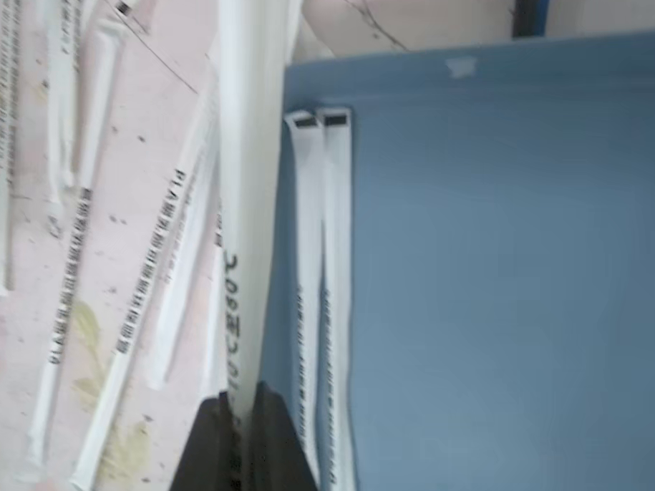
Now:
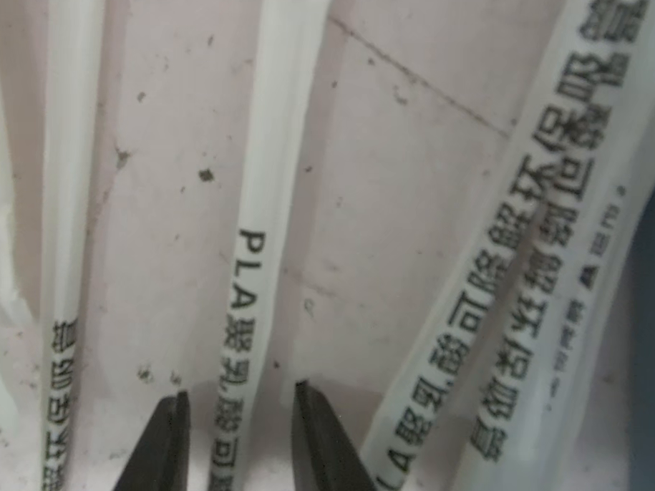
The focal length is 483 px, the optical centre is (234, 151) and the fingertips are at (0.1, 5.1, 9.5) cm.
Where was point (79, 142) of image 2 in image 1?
[100, 123]
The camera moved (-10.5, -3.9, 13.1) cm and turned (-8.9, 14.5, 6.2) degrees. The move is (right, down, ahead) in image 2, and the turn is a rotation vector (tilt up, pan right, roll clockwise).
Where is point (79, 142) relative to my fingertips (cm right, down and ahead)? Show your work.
In image 1: (100, 123)
Lens distortion: small
With the camera's turn undone = (100, 123) rotated by (8.9, -14.5, -6.2) degrees = (-57, 63)
Disparity in x = -57 - 79 = -136 px
Pixels from centre = -57 - 234 = -291 px
Depth = (focal length × move right - pixels from centre × move ahead) / disparity = (483 × (-10.5) - (-291) × 13.1) / (-136) = (-5071.5 - (-3812.1)) / (-136) = -1259.4 / (-136) = 9.3 cm
Right of the camera = (x - centre x) × depth / focal length = (79 - 234) × 9.3 / 483 = -3.0 cm
Down from the camera = (y - centre y) × depth / focal length = (142 - 151) × 9.3 / 483 = -0.2 cm
From the fingertips = (right, down, depth) - fingertips = (-3.0, -0.2, 9.3) - (0.1, 5.1, 9.5) = (-3.1, -5.3, -0.2) cm
Would the fingertips close on that exact spot? no
